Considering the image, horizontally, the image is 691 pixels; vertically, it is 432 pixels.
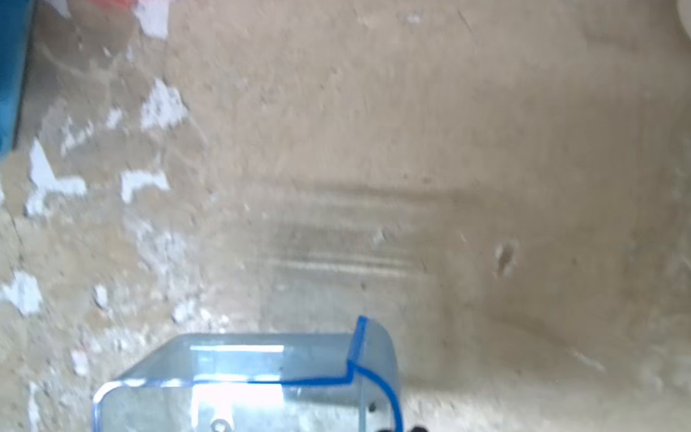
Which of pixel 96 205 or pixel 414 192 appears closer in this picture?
pixel 414 192

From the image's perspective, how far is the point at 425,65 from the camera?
124 millimetres

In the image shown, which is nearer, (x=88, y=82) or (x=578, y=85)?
(x=578, y=85)

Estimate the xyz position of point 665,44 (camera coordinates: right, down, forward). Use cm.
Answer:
(8.9, -4.4, 11.1)

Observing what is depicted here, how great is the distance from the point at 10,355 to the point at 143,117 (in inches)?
3.43

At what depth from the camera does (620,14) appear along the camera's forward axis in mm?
113

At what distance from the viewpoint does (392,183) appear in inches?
5.11

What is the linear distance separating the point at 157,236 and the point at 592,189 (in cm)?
13.2

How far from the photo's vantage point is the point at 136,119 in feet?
0.470

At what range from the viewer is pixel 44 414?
0.160 meters

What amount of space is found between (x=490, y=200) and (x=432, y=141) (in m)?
0.023

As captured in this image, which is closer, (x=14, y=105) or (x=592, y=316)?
(x=592, y=316)

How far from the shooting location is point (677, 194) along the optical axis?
0.375 feet

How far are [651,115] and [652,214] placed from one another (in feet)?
0.086

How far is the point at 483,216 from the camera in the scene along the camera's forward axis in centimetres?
12.5

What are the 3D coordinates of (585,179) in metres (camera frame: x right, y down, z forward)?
(0.069, -0.010, 0.119)

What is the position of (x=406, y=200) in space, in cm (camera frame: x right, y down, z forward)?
(1.9, -0.5, 12.9)

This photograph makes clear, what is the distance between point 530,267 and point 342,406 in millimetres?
68

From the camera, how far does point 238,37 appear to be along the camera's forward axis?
0.134 m

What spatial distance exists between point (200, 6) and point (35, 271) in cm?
9.5

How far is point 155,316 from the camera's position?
5.85 inches
